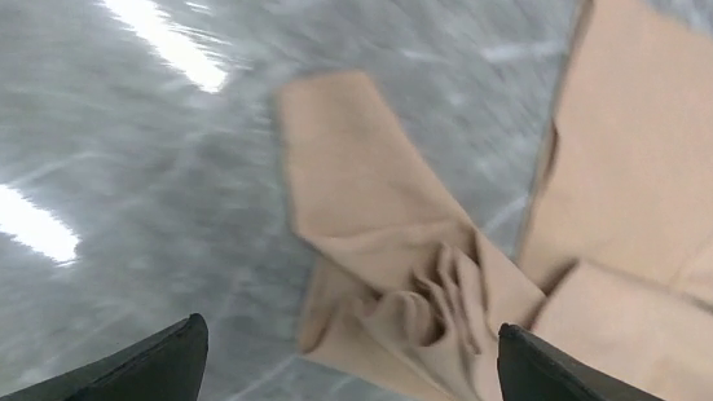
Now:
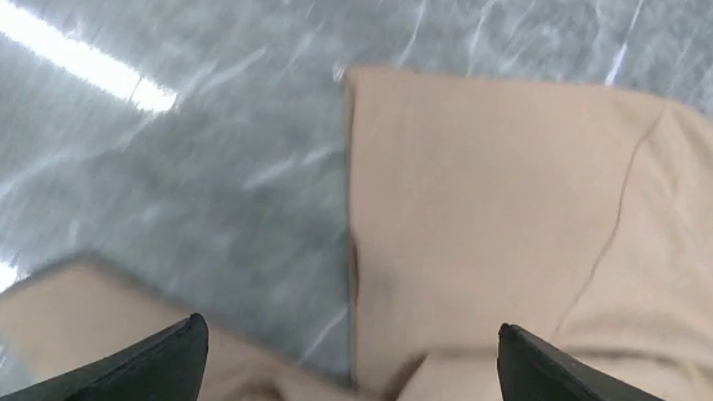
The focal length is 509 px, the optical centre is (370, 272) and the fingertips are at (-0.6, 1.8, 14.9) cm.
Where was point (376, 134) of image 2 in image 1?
[591, 45]
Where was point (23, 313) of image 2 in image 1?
[311, 101]
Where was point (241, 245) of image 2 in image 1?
[467, 109]
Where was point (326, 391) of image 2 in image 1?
[506, 261]
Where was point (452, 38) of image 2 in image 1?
out of view
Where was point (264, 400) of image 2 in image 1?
[462, 249]
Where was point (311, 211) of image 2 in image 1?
[526, 97]
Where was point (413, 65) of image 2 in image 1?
out of view
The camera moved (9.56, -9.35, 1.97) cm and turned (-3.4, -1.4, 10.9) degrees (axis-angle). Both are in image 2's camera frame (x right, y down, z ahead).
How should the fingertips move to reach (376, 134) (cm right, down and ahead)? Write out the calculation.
In image 1: (591, 45)
Lens distortion: small
Without the rotation = (591, 45) rotated by (3.4, 1.4, -10.9) degrees = (561, -36)
Parallax in x = 561 - 376 = 185 px
Pixels from centre = 561 - 370 = 191 px
Depth = (focal length × move right - pixels from centre × move ahead) / parallax = (509 × 9.56 - 191 × 1.97) / 185 = (4866.04 - 376.27) / 185 = 4489.77 / 185 = 24.3 cm
Right of the camera = (x - centre x) × depth / focal length = (376 - 370) × 24.3 / 509 = 0.3 cm
Down from the camera = (y - centre y) × depth / focal length = (134 - 272) × 24.3 / 509 = -6.6 cm
Offset = (right, down, depth) - fingertips = (0.3, -6.6, 24.3) - (-0.6, 1.8, 14.9) = (0.9, -8.4, 9.4) cm
Would the fingertips close on that exact spot? no
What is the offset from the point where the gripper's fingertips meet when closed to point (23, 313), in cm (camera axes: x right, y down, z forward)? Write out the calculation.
In image 1: (311, 101)
Lens distortion: small
Without the rotation = (311, 101) rotated by (3.4, 1.4, -10.9) degrees = (288, 81)
Parallax in x = 288 - 23 = 265 px
Pixels from centre = 288 - 370 = -82 px
Depth = (focal length × move right - pixels from centre × move ahead) / parallax = (509 × 9.56 - (-82) × 1.97) / 265 = (4866.04 - (-161.54)) / 265 = 5027.58 / 265 = 19.0 cm
Right of the camera ≈ -13.2 cm
Down from the camera ≈ 1.6 cm
Offset = (right, down, depth) - fingertips = (-13.2, 1.6, 19.0) - (-0.6, 1.8, 14.9) = (-12.6, -0.2, 4.1) cm
Would the fingertips close on that exact spot? no
